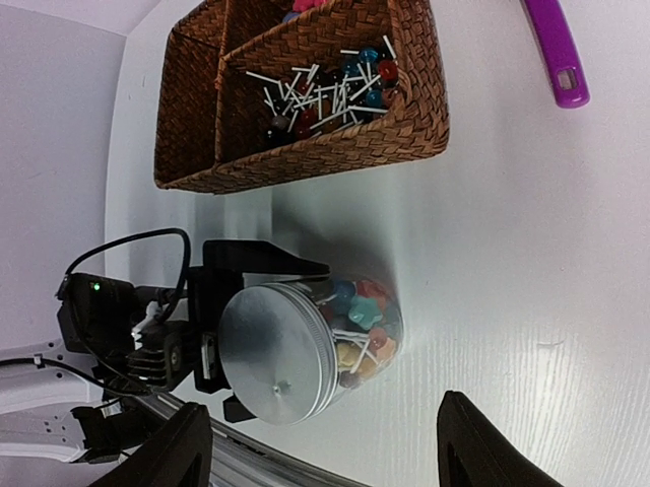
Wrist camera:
Q1. Estimate the distance that separates the silver lid @ x=272, y=351 and the basket @ x=406, y=113. Use cm.
A1. 14.6 centimetres

Q2. Pixel x=427, y=35 or the basket @ x=406, y=113, which one's closer?
A2. The basket @ x=406, y=113

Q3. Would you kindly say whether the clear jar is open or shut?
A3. Shut.

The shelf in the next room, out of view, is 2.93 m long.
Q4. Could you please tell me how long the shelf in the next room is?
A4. 2.93 m

Q5. What's the range from the camera to pixel x=424, y=157? Use cm.
A5. 22.5 centimetres

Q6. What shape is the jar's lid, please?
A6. The jar's lid is round, like a flat disc.

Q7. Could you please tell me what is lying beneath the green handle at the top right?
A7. The handle is purple, lying on a white surface.

